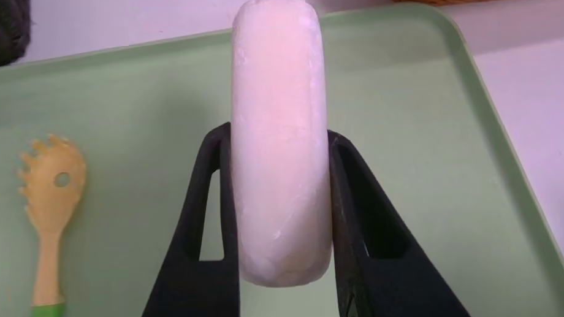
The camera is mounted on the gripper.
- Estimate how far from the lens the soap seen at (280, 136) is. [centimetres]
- Approx. 10.3 cm.
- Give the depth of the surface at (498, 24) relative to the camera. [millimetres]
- Approx. 317 mm.
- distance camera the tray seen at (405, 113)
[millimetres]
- Approx. 280 mm.
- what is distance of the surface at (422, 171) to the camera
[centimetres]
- Approx. 26.6 cm.
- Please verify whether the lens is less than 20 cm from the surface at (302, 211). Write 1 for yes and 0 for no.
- 1
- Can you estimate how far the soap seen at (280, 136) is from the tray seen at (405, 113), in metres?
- Approx. 0.198 m.
